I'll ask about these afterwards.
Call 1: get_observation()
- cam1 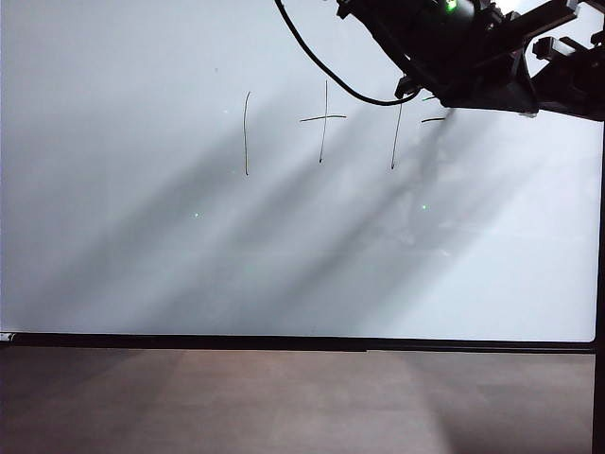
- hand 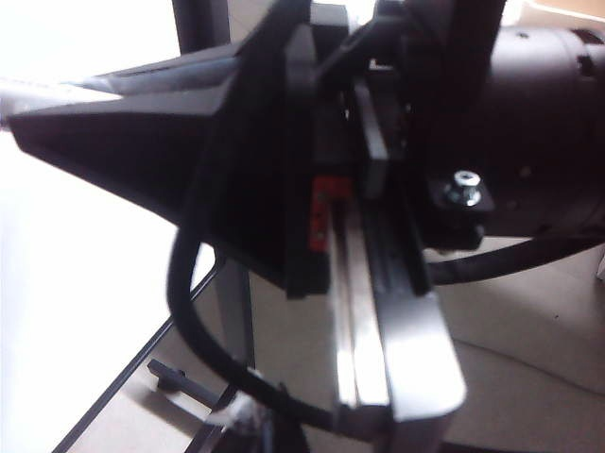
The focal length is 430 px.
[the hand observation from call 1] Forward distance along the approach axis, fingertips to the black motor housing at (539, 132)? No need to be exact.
3 centimetres
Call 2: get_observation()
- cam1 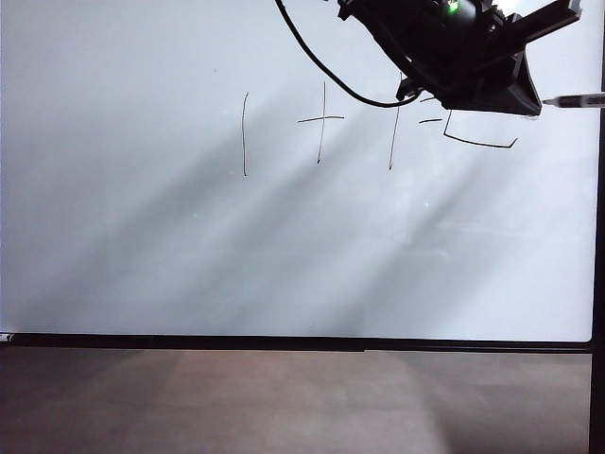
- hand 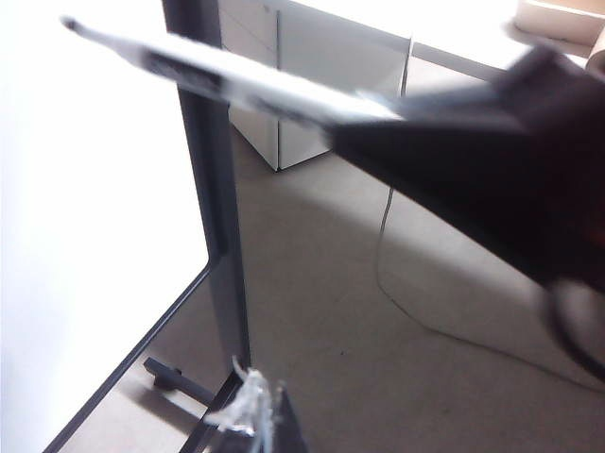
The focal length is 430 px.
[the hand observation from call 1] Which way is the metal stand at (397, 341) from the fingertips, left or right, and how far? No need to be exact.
right by 2 centimetres
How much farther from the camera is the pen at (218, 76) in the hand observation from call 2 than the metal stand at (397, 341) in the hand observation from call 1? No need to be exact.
8 centimetres
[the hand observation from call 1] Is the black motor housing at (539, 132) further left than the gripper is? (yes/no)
no
